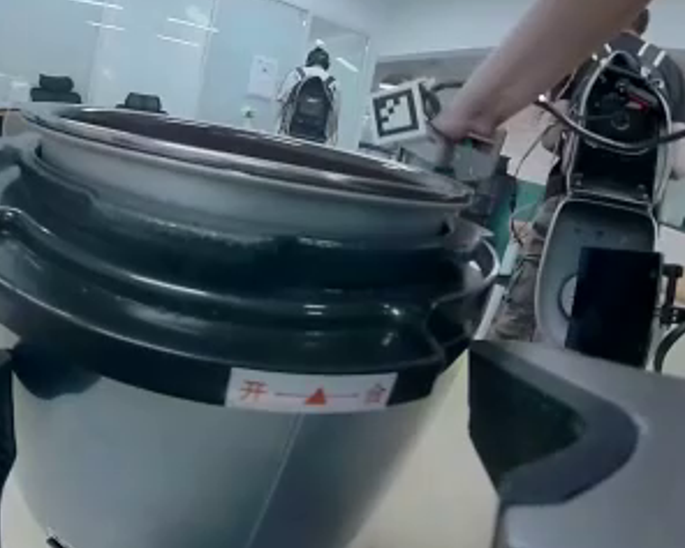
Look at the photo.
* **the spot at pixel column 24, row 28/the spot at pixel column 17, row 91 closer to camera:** the spot at pixel column 17, row 91
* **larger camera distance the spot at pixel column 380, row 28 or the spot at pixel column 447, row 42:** the spot at pixel column 380, row 28
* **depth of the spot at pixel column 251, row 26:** 3.24 m
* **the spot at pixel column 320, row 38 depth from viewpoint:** 3.82 m
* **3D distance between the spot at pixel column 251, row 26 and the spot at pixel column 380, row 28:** 1.98 m
